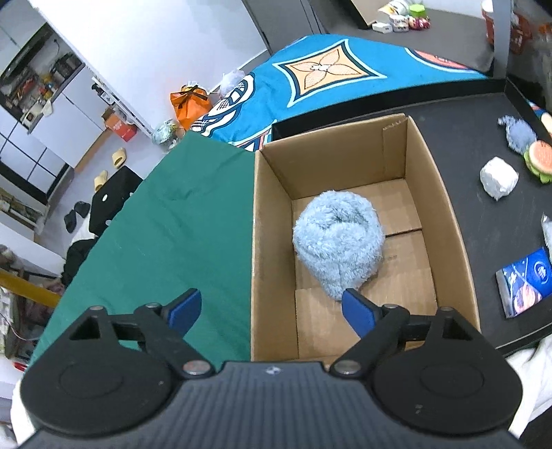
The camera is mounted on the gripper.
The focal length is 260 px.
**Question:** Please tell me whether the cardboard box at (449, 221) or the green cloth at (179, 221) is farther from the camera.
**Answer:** green cloth

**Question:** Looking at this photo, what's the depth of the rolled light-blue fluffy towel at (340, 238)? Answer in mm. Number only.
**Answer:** 186

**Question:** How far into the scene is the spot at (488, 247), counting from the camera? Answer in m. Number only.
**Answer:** 0.187

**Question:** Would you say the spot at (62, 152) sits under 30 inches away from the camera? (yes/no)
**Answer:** No.

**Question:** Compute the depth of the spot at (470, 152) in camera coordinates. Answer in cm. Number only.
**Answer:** 22.8

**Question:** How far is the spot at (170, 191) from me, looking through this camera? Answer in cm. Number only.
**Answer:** 41.5

